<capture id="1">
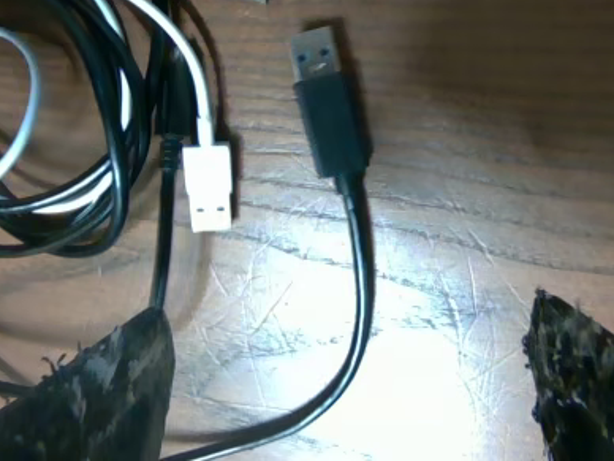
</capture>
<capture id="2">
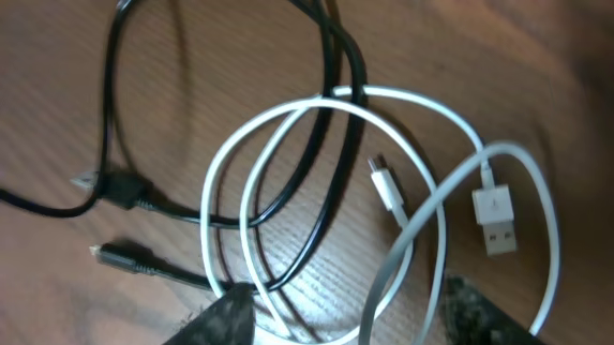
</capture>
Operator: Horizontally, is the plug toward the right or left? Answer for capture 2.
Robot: right
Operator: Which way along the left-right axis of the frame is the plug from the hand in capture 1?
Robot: left
